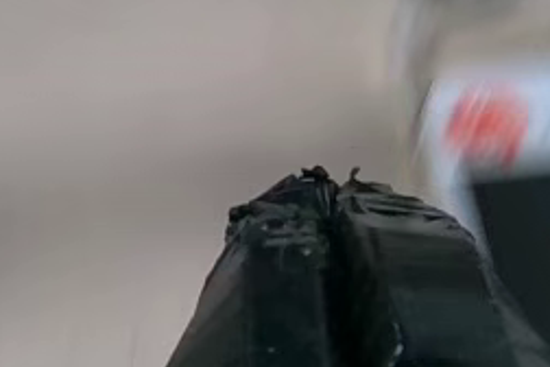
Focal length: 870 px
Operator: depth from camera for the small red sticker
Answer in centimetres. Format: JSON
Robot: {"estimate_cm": 15}
